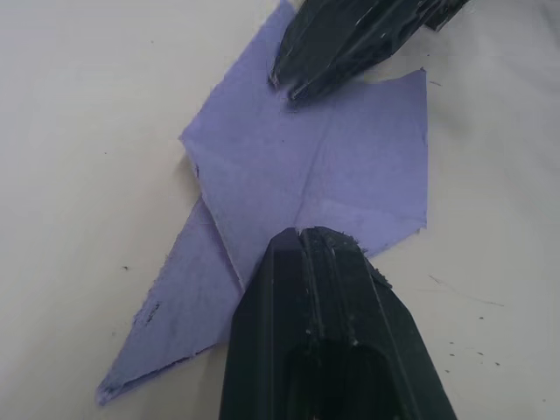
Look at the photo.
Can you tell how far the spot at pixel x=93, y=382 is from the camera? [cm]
I'd say 7.5 cm.
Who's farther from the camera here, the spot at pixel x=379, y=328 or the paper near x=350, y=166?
Probably the paper near x=350, y=166.
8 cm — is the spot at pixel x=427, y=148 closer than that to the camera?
No.
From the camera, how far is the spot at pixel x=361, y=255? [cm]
Approximately 7.2 cm.
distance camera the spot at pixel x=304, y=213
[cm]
Maybe 10.0 cm.
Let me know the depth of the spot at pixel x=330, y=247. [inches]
It's 2.9 in away.
